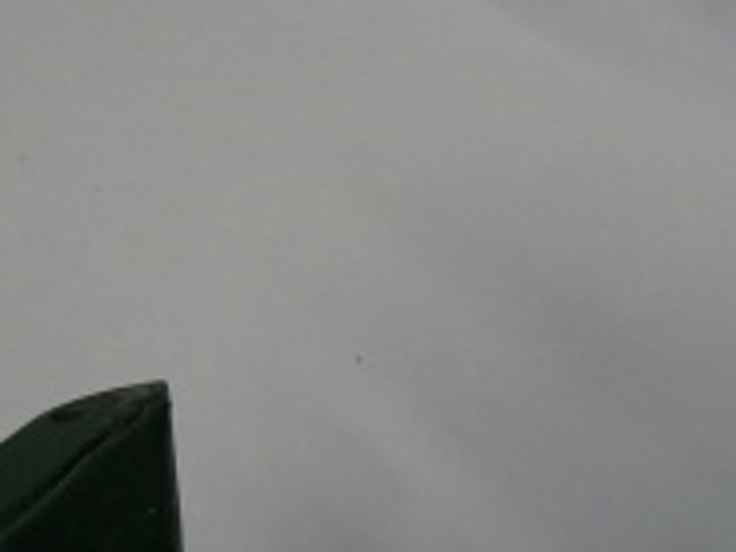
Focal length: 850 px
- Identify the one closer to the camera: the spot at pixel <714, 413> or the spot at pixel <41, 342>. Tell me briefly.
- The spot at pixel <714, 413> is closer.
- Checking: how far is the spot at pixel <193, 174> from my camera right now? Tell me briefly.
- Around 19.7cm.
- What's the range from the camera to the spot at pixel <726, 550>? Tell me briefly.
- It's 12.0cm away.
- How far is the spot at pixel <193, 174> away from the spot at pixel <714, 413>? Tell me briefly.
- That's roughly 12.3cm.
